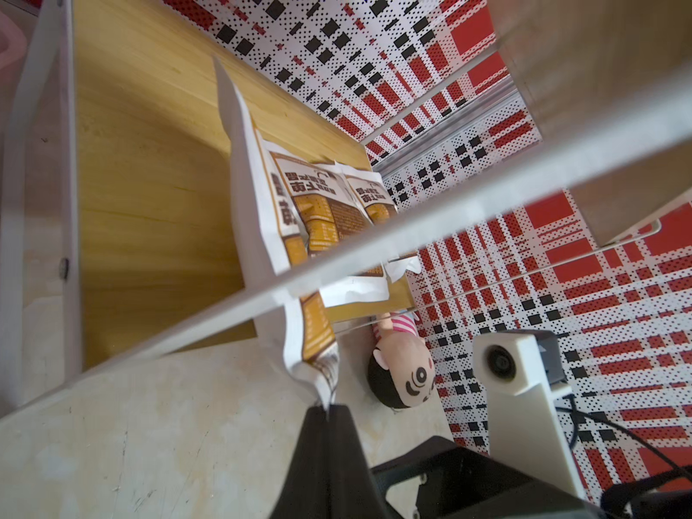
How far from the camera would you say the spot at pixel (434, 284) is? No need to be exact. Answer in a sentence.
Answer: As far as I can tell, the spot at pixel (434, 284) is 0.77 meters from the camera.
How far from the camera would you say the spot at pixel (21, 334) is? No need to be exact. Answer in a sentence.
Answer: As far as I can tell, the spot at pixel (21, 334) is 0.18 meters from the camera.
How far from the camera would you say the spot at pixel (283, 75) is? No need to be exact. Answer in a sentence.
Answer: As far as I can tell, the spot at pixel (283, 75) is 0.48 meters from the camera.
